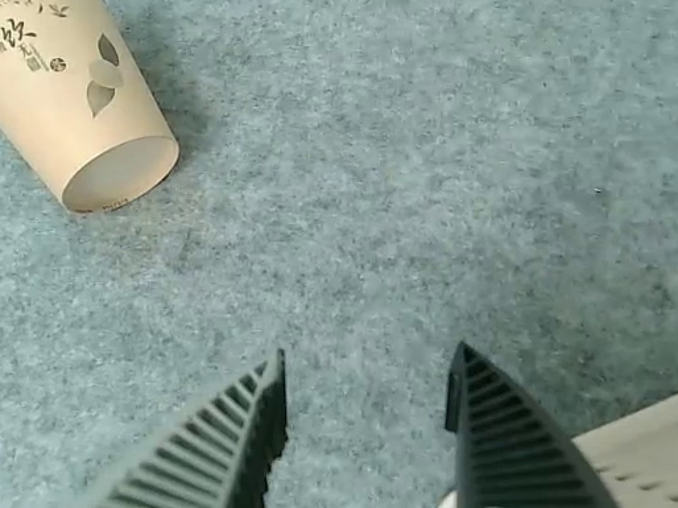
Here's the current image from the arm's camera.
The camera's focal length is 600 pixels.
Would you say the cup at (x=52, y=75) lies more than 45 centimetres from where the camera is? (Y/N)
N

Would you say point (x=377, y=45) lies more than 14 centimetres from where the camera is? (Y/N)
Y

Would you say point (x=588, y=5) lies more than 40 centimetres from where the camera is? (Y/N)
N

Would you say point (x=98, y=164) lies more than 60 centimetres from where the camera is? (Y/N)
N

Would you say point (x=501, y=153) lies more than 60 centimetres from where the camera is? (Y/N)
N

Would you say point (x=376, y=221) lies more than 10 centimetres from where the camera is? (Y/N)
Y

